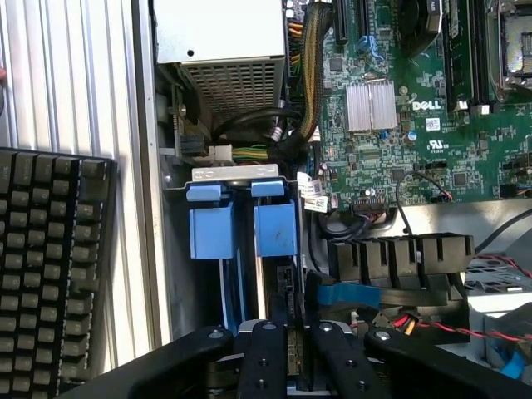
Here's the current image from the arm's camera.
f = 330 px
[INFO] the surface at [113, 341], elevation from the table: 0.0 cm.
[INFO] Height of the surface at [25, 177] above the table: 3.7 cm.
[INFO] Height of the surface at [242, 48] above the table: 16.5 cm.
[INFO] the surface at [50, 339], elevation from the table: 4.0 cm.
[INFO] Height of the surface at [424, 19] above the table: 7.6 cm.
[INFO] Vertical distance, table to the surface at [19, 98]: 0.0 cm.
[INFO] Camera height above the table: 32.6 cm.
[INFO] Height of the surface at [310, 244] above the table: 1.6 cm.
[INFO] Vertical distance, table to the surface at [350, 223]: 1.8 cm.
